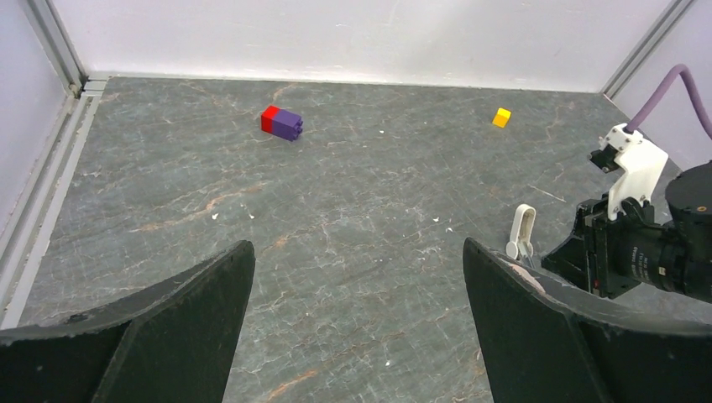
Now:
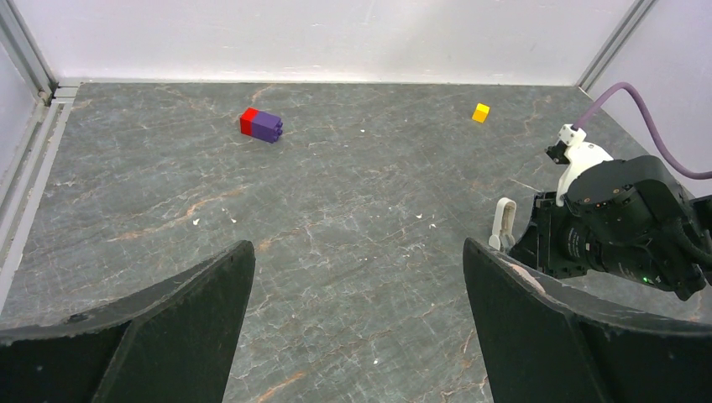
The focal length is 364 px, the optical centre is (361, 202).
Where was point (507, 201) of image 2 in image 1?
[527, 208]
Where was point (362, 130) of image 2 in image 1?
[381, 131]
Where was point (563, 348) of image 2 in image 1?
on the gripper
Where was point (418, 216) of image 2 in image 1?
[435, 219]
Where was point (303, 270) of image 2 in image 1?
[318, 269]
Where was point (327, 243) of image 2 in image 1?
[342, 242]
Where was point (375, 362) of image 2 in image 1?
[387, 364]
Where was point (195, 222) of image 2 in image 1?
[214, 216]
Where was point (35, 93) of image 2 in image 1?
[66, 86]
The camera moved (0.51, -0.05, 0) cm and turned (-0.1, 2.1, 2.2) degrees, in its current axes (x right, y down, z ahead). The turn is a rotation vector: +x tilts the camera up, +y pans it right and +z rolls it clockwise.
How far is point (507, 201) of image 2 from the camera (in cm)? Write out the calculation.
In image 1: (527, 208)
Lens distortion: small
With the camera's turn undone = (527, 208) rotated by (0.1, -2.1, -2.2) degrees = (511, 201)
Parallax in x = 511 - 507 = 4 px, too small to triangulate
Depth ≈ 50.6 cm
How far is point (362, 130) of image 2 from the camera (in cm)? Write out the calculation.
In image 1: (381, 131)
Lens distortion: small
With the camera's turn undone = (381, 131) rotated by (0.1, -2.1, -2.2) degrees = (365, 130)
Parallax in x = 365 - 362 = 3 px, too small to triangulate
Depth ≈ 65.7 cm
